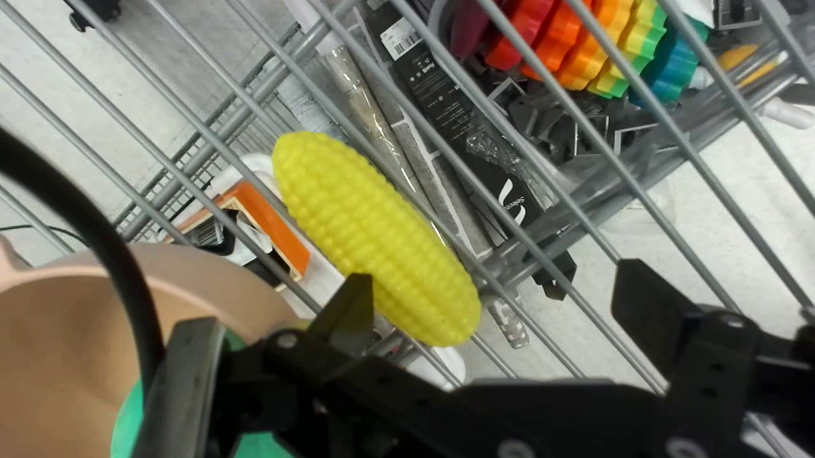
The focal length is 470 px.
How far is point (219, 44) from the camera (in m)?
0.83
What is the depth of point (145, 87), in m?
0.87
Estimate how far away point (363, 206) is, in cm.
14.5
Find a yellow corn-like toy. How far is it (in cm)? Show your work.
Position in the image: (376, 238)
Edges: (339, 272), (410, 203)
Apparent size = √((410 − 339)² + (272 − 203)²) = 99 px
Physical size ≈ 3.3 cm
Depth = focal length × physical size / apparent size = 470 × 3.3 / 99 = 15.7 cm
